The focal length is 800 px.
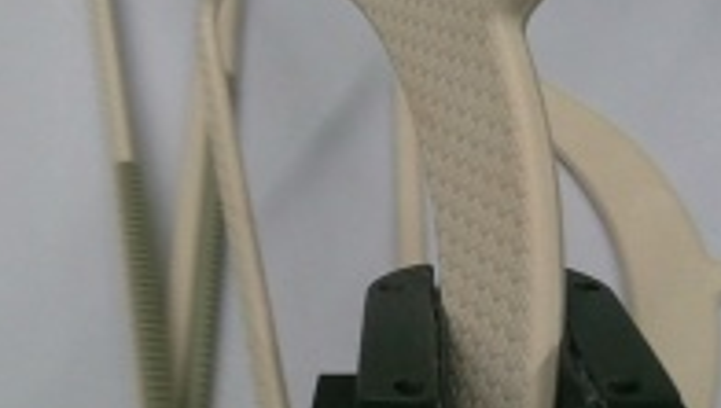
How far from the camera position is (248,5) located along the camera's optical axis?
0.249 metres

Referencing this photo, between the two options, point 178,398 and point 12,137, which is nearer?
point 178,398

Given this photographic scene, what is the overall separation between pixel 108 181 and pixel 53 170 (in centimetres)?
1.8

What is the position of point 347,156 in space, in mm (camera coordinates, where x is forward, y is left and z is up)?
(213, 3, 12)

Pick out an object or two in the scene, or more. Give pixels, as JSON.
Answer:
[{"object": "cream hanger", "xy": [483, 215]}]

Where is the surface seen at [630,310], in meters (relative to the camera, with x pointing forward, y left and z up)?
(0.175, -0.061, -0.024)

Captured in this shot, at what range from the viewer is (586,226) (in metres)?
0.190

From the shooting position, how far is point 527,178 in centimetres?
8.2

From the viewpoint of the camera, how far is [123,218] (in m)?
0.214

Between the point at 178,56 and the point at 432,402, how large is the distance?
18.8 cm

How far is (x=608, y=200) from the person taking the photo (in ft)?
0.628

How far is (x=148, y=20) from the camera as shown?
0.830ft

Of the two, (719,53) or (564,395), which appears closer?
(564,395)

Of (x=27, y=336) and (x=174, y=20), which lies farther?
(x=174, y=20)

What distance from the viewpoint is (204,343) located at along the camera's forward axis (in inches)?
7.39

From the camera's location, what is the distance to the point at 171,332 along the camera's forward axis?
0.191 m

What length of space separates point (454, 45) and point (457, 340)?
3.3 centimetres

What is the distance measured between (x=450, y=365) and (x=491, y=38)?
3.7 cm
